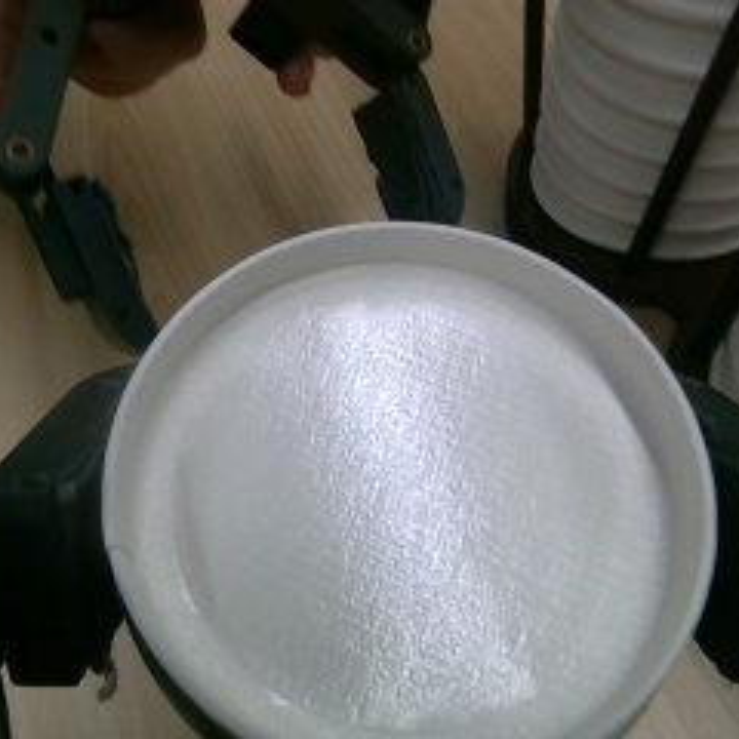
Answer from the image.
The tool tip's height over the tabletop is 10cm.
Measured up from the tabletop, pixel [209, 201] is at 0cm.
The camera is 20cm above the tabletop.
